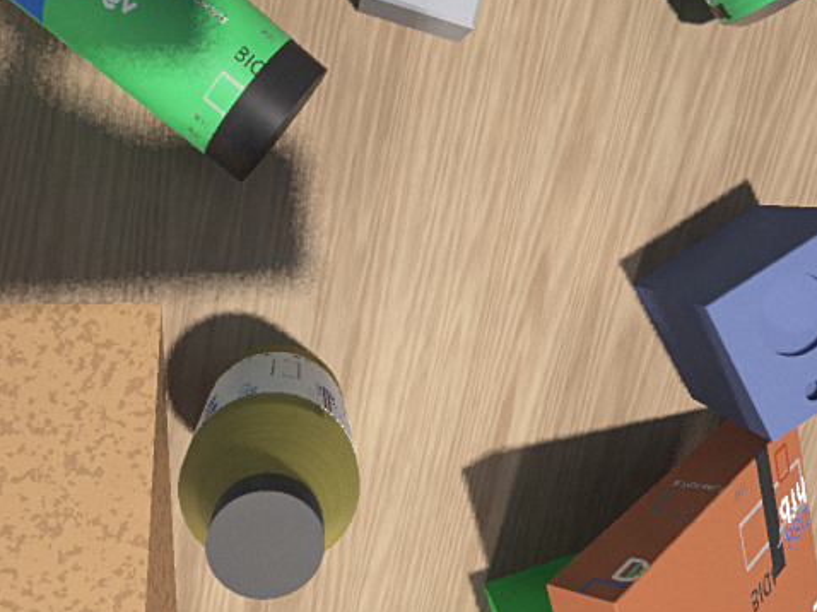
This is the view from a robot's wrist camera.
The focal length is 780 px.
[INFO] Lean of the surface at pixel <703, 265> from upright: 0°
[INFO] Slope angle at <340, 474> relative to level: 61°
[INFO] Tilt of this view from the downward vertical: 12°
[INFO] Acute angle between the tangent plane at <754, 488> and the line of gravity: 55°
